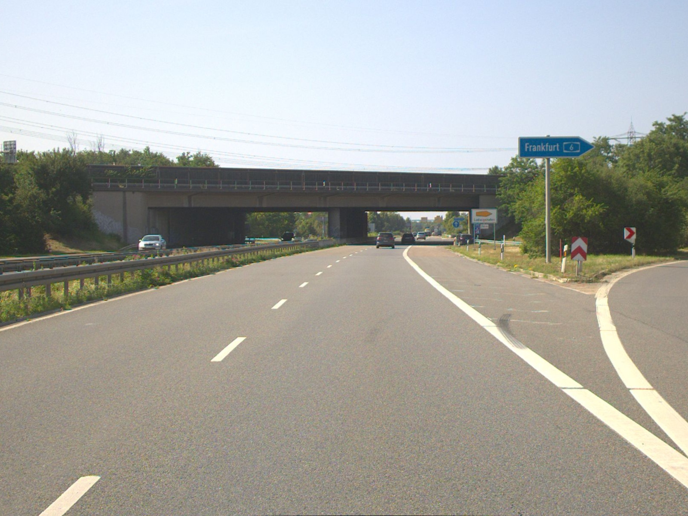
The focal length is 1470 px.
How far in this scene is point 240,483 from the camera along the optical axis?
901cm

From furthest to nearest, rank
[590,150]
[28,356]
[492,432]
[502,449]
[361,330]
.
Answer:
1. [590,150]
2. [361,330]
3. [28,356]
4. [492,432]
5. [502,449]

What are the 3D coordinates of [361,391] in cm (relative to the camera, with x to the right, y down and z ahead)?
(17, 126, 1396)

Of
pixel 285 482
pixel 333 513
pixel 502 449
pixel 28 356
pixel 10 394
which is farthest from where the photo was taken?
pixel 28 356

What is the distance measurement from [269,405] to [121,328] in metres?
9.99

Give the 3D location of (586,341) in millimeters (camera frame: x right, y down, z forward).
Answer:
(3341, 1145, 20234)

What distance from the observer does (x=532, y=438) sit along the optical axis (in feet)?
36.2

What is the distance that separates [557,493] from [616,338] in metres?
12.7

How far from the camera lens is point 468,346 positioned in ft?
63.2

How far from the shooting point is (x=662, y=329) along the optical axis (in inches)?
915

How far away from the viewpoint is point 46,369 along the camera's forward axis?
52.6 ft

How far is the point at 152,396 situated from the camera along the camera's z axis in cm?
1340

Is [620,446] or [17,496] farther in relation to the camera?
[620,446]

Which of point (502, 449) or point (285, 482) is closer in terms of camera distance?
point (285, 482)

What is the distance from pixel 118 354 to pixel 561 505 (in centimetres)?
1056

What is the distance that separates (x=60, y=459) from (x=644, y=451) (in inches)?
158

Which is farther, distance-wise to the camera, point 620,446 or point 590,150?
point 590,150

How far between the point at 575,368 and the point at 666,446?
5.94 metres

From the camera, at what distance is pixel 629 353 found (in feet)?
60.6

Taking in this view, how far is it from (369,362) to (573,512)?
352 inches

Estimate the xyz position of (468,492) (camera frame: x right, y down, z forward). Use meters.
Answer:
(0.73, 1.37, 8.61)

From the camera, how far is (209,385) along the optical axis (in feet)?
47.6

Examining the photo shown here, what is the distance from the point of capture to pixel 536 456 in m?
10.1
